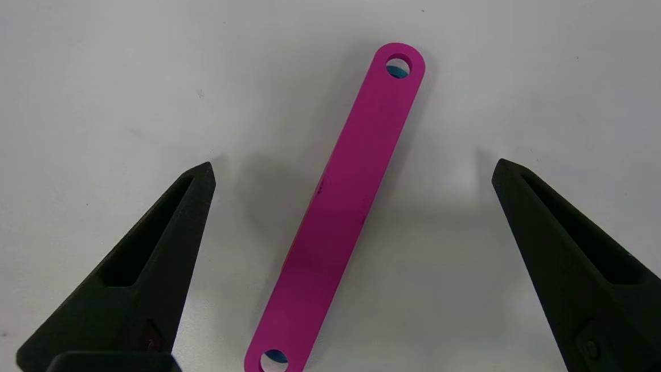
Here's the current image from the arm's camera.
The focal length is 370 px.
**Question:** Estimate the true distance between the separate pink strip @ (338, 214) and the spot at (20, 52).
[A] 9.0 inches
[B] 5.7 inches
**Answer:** B

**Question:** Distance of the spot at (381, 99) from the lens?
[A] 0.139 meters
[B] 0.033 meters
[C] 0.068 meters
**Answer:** A

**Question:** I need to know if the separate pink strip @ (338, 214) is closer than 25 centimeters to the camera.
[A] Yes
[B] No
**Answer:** A

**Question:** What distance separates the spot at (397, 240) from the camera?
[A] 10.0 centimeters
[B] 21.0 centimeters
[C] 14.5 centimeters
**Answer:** C

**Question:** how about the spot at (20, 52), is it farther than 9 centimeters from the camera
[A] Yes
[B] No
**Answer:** A

